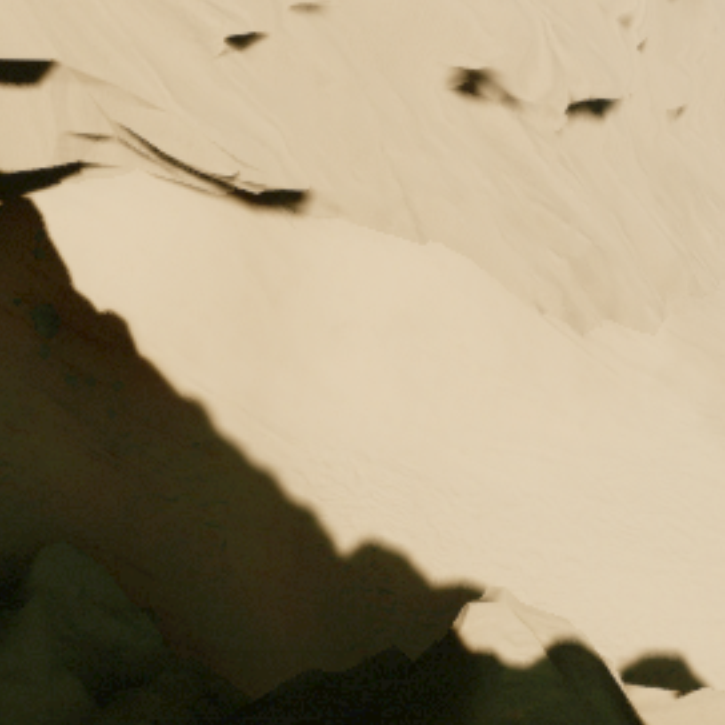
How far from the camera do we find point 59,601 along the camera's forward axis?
547 inches

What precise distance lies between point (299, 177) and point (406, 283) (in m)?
4.42

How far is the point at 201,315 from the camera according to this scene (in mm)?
22502

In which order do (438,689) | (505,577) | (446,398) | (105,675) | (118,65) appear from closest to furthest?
(438,689) < (105,675) < (118,65) < (505,577) < (446,398)

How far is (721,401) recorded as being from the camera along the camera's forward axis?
99.5 feet

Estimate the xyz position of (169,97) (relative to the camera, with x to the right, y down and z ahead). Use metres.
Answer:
(-4.27, -5.74, 21.32)

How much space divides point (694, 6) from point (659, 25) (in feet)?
7.46

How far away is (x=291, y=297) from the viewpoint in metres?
24.1

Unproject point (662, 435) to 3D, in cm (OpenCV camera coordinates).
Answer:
(1028, 260, 2843)

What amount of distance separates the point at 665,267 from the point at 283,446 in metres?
16.6

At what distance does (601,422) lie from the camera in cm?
2778

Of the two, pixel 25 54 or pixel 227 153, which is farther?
pixel 227 153

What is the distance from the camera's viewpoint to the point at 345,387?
970 inches

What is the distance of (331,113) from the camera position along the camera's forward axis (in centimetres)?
2400

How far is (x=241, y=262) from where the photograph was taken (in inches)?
915

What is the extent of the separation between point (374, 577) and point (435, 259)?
9556mm

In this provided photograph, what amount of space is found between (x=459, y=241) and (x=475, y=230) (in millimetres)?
557

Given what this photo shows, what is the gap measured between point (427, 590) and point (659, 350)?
13.6 meters

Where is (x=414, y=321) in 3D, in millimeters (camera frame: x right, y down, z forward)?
(1599, -1002, 25460)

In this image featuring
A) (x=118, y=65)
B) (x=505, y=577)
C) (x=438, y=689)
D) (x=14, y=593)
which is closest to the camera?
(x=438, y=689)

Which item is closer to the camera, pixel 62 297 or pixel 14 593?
pixel 14 593

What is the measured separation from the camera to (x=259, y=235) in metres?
23.6
